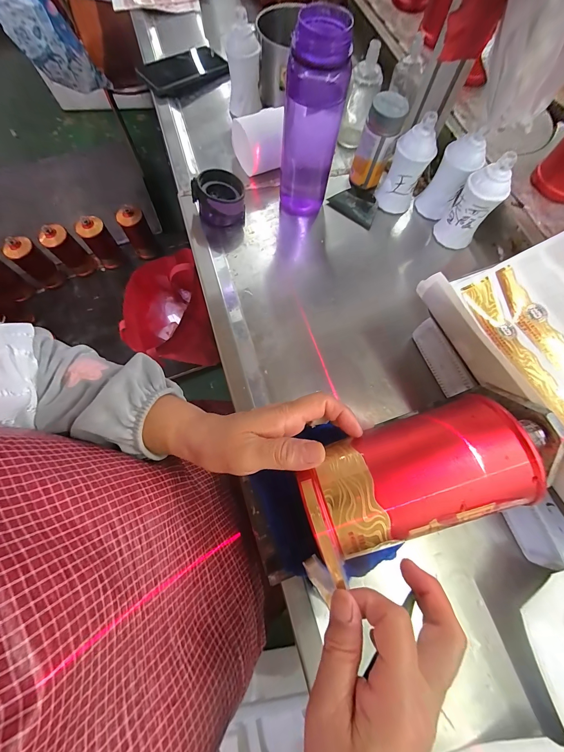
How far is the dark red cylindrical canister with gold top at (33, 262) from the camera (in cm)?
98.7
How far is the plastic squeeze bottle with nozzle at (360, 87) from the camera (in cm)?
46.4
